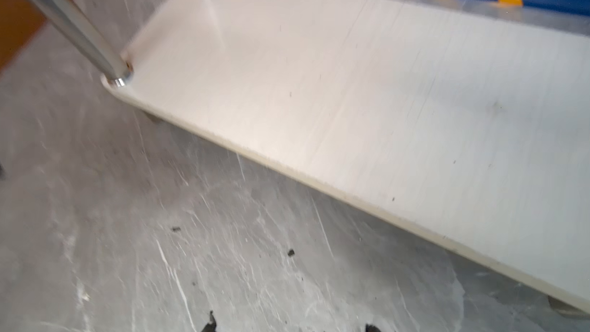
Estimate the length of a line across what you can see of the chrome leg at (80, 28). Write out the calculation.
Actual size ≈ 2.4 cm
Endpoints: (69, 40), (89, 21)
Size in the image = √((89 − 69)² + (40 − 21)²) = 28 px
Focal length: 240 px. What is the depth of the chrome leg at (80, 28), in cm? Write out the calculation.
Distance = focal length × actual size ÷ size in the image = 240 × 2.4 ÷ 28 = 20.6 cm
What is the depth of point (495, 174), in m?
0.17
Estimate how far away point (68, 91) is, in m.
0.37
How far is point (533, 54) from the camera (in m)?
0.20
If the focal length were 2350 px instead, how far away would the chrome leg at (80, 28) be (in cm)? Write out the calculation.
Distance = focal length × actual size ÷ size in the image = 2350 × 2.4 ÷ 28 = 201.4 cm
